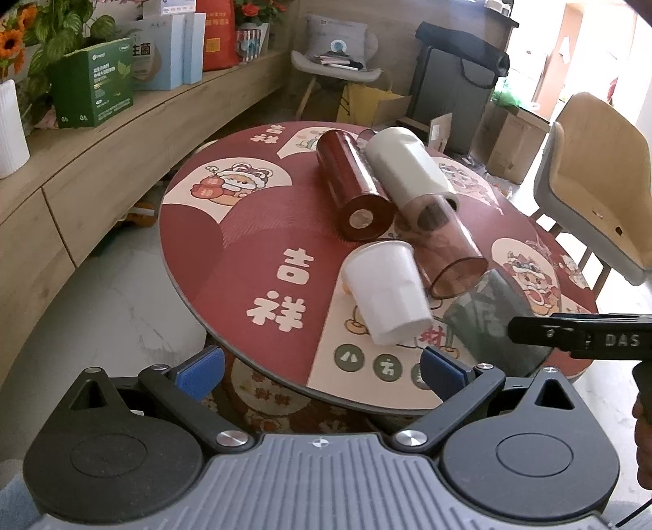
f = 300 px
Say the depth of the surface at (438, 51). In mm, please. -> approx. 1235 millimetres
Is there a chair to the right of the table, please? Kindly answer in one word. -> Yes
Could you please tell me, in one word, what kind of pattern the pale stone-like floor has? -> Marbled
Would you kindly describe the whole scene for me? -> A round table with a dark red, cartoon-decorated cover stands in a room with a pale floor, and several cups and cylindrical containers are grouped on it. A wooden cabinet with plants and boxes runs along the left, while chairs and cardboard boxes are in the background. Dark gripper parts with blue pads fill the bottom of the view.
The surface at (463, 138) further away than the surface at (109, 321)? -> yes
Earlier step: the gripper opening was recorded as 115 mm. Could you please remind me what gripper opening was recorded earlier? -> The recorded gripper opening was 115 mm.
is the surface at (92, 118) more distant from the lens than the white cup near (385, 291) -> yes
